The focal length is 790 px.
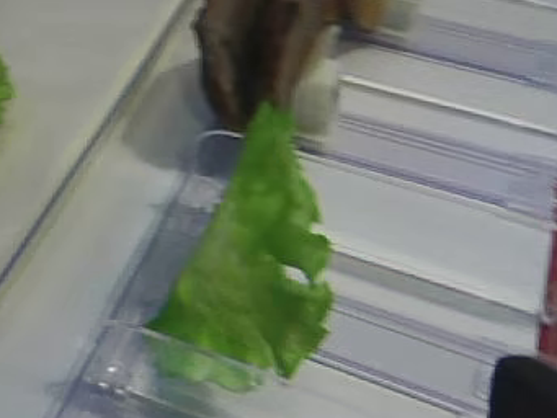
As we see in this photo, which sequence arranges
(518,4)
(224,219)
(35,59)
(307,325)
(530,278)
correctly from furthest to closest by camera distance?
(518,4) > (35,59) > (530,278) > (224,219) > (307,325)

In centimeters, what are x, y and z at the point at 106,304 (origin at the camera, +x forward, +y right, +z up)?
(35.2, -7.7, -4.3)

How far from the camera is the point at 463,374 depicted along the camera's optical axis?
13.64 inches

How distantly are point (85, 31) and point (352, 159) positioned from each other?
179 mm

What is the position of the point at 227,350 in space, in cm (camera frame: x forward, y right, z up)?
(30.4, -1.9, -5.4)

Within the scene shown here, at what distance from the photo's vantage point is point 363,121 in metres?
0.441

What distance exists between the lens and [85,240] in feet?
1.230

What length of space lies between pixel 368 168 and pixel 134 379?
166 millimetres

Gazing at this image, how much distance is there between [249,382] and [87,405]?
2.90 inches

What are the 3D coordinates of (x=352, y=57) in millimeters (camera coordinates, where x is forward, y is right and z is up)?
(474, 42, 88)

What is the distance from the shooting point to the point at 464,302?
1.214 feet

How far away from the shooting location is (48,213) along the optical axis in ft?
1.168

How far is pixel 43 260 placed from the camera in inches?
14.37

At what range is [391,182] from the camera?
0.414 meters

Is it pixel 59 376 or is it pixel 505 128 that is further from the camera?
pixel 505 128

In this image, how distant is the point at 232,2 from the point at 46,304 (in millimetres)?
161

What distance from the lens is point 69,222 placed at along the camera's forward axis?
381 mm

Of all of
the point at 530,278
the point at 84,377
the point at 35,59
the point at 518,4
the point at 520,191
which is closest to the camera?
the point at 84,377

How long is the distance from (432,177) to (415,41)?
0.107m

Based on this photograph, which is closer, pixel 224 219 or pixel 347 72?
pixel 224 219

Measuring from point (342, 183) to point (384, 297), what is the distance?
70 millimetres

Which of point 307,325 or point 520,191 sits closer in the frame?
point 307,325

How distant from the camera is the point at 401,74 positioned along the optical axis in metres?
0.468
